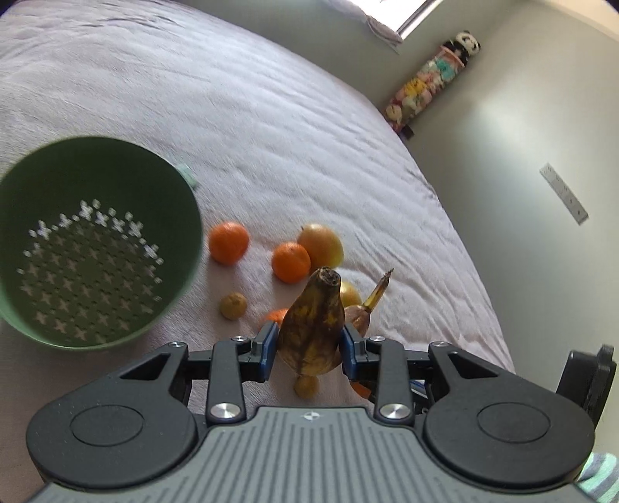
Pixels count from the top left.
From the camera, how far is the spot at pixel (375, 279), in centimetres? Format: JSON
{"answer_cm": 45.3}
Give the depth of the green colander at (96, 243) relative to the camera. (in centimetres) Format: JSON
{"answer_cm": 22.4}
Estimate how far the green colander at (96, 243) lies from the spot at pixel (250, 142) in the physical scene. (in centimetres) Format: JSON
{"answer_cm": 33.0}
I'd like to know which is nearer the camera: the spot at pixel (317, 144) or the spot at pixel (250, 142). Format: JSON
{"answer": "spot at pixel (250, 142)"}
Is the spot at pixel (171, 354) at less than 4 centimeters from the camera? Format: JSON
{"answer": false}
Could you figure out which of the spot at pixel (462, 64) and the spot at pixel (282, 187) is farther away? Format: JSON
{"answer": "spot at pixel (462, 64)"}
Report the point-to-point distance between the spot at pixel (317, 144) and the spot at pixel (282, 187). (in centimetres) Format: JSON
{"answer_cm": 24.2}
